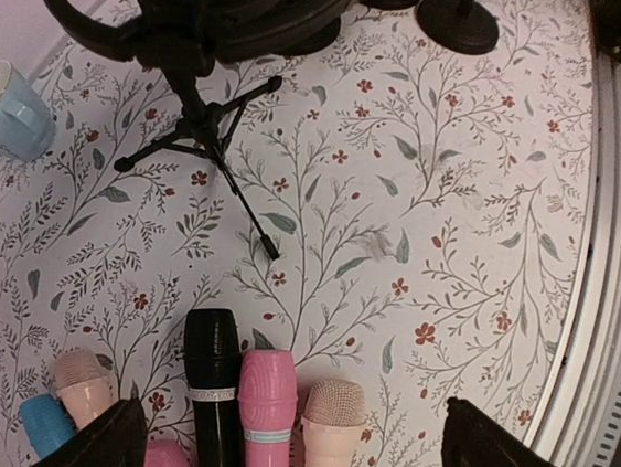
Given the glossy pale-blue mug seen at (x=2, y=107) and pixel (x=107, y=456), the farther one from the lens is the glossy pale-blue mug seen at (x=2, y=107).
The camera sees pixel (x=0, y=403) at a depth of 275 millimetres.
The straight-line distance between the glossy pale-blue mug seen at (x=2, y=107) and pixel (x=140, y=369) is 284 millimetres.
The depth of pixel (x=140, y=369) is 294 millimetres.
Measured from the camera, pixel (x=227, y=347) is 268 millimetres away.
Pixel (x=439, y=370) has a depth from the camera of 293 millimetres.
